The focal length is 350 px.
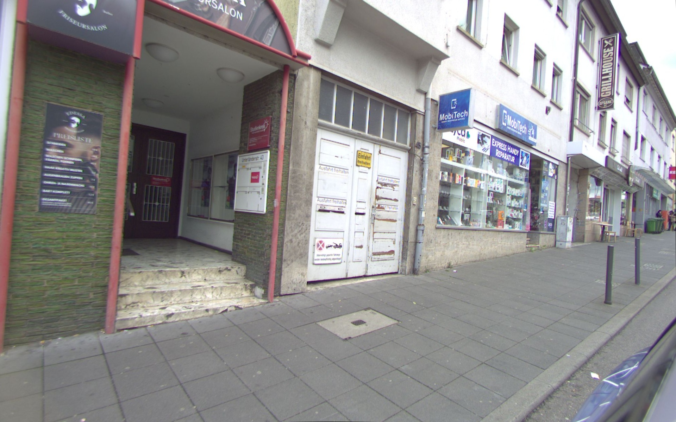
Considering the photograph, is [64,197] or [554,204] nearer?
[64,197]

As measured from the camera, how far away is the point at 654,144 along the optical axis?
23.7m

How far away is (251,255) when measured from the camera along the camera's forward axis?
4930 millimetres

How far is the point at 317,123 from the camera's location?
5.09 meters

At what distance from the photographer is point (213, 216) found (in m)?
6.71

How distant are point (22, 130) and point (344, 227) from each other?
4060 mm

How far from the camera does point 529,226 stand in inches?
456

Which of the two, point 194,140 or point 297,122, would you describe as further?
point 194,140

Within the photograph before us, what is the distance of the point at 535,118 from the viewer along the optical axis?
10.3 meters

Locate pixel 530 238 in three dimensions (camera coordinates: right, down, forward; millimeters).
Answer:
(6287, 984, 11168)

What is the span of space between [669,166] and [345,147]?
36.5 meters

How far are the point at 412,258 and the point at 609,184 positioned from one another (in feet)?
54.5

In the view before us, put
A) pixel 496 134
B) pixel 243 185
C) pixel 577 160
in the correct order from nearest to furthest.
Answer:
pixel 243 185 < pixel 496 134 < pixel 577 160

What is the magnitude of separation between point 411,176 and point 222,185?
359cm

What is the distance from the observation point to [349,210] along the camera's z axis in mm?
5807

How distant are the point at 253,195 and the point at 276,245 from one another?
32.9 inches

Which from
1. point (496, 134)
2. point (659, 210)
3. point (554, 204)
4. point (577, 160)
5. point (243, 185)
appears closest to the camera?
point (243, 185)

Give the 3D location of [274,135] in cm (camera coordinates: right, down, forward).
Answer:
(-79, -91, 466)

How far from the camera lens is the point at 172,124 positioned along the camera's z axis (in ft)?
26.0

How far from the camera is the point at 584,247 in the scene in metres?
12.0

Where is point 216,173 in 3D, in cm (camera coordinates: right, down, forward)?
(-224, -62, 671)

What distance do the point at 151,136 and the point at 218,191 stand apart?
7.44 feet

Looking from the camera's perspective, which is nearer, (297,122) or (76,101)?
(76,101)
